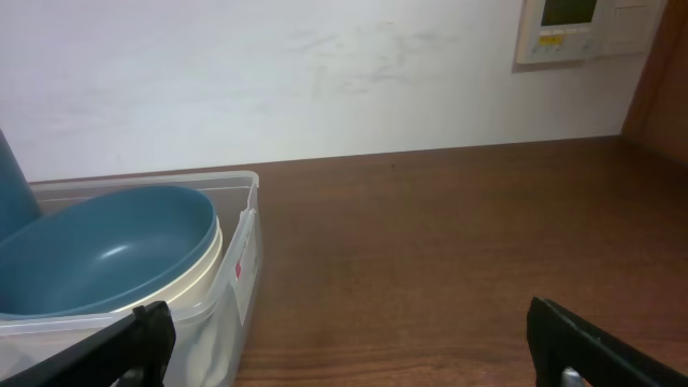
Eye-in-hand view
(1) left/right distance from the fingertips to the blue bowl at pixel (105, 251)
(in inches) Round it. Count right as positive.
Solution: -9
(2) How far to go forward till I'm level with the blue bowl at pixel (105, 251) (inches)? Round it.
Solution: 8
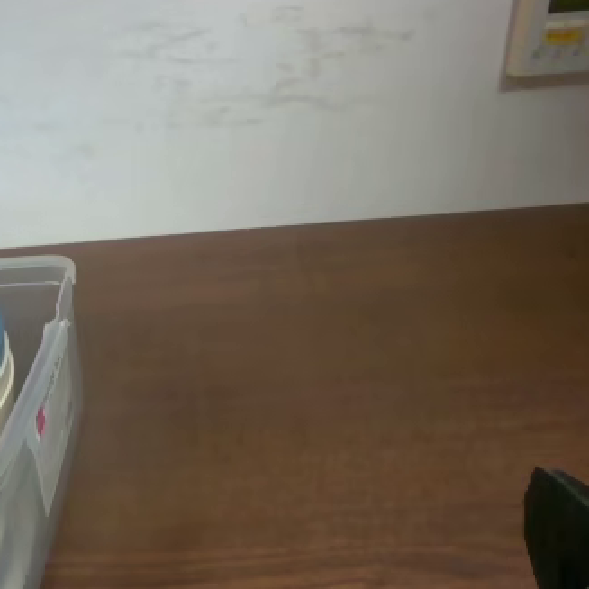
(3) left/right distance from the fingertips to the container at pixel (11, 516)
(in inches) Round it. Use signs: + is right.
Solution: -3
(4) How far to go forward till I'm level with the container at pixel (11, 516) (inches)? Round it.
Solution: 4
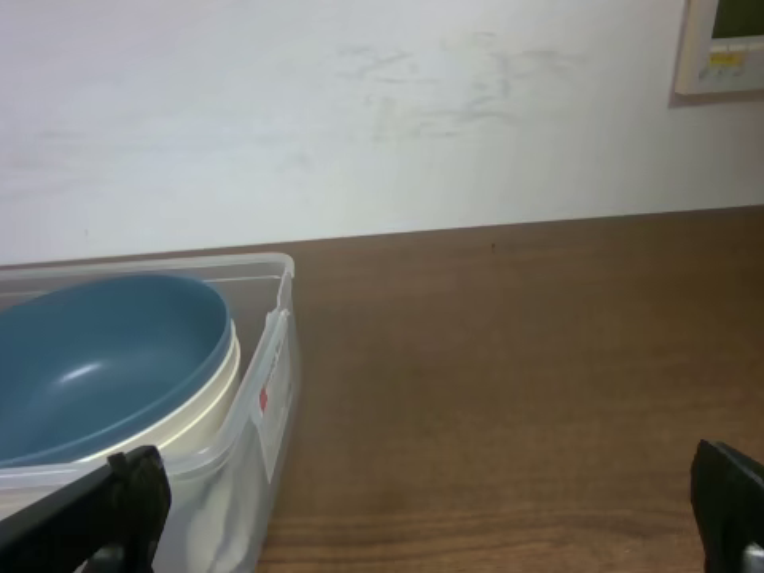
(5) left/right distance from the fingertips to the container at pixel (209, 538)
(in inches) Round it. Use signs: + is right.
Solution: -4
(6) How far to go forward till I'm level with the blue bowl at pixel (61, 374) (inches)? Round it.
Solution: 8
